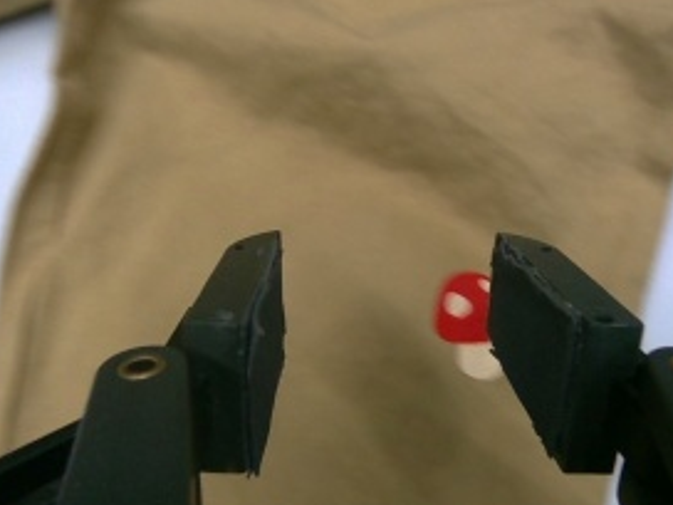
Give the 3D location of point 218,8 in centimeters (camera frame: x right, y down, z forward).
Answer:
(-3.7, -7.6, 16.7)

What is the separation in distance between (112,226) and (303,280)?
0.056 metres

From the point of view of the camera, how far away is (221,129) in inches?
6.49

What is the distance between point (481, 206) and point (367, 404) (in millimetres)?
65

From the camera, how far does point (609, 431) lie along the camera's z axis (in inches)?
2.86

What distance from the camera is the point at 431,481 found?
128 millimetres

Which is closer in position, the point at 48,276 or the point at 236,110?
the point at 48,276

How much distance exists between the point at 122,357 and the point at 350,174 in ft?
0.338

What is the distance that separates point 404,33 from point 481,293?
7.9cm

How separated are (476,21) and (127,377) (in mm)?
148

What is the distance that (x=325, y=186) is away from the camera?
158 millimetres

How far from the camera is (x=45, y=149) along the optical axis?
0.154m

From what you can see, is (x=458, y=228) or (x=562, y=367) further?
(x=458, y=228)

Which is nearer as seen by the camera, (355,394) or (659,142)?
(355,394)

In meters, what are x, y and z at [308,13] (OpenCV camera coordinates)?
(-0.009, -0.074, 0.166)

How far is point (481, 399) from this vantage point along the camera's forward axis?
13.6 centimetres

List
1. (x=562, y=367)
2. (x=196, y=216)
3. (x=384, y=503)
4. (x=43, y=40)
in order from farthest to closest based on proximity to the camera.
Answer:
(x=43, y=40)
(x=196, y=216)
(x=384, y=503)
(x=562, y=367)

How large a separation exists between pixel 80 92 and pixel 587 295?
0.497 feet

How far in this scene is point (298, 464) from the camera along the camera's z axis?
129 millimetres

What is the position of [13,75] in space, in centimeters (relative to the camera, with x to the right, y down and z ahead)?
(-10.4, -5.7, 17.2)

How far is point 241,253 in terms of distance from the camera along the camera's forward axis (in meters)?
0.092

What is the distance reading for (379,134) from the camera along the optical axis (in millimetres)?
158

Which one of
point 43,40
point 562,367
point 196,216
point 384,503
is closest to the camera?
point 562,367
